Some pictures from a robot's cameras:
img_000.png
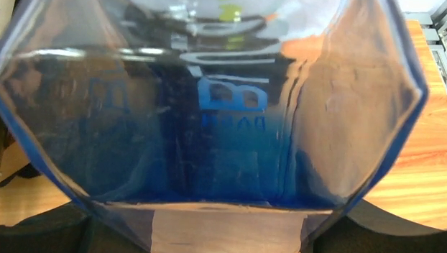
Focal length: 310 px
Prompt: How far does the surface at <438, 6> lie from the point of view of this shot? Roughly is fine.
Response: Approximately 17 inches

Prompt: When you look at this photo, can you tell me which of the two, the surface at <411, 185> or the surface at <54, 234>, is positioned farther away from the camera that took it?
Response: The surface at <411, 185>

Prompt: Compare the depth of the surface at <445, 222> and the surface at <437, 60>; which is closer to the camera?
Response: The surface at <445, 222>

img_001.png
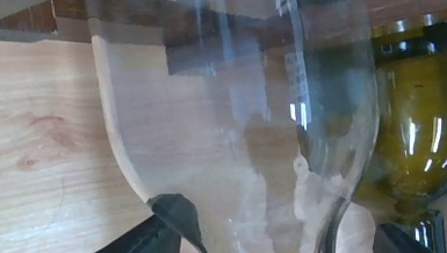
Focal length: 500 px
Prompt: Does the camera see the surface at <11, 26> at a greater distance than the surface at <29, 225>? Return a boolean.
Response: False

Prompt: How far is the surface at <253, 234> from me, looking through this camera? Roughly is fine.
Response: Approximately 4 inches

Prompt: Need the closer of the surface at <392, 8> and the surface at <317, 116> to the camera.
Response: The surface at <317, 116>

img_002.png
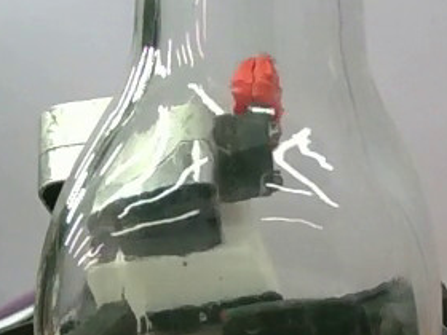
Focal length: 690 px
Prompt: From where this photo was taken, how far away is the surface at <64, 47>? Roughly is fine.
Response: Approximately 26 inches

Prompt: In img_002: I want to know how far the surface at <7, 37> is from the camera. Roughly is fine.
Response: Approximately 26 inches

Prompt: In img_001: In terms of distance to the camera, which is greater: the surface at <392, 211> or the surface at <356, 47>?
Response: The surface at <392, 211>

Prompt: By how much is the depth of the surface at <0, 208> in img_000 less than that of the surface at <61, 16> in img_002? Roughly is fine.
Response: 14 inches

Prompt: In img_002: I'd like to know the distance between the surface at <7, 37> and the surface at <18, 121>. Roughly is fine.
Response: Approximately 3 inches

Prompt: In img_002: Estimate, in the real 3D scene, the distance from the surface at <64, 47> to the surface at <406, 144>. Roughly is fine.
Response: Approximately 13 inches

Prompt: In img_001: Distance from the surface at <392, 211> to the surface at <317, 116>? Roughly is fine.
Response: Approximately 4 inches

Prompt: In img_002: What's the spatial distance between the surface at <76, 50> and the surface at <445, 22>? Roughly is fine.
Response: Approximately 13 inches

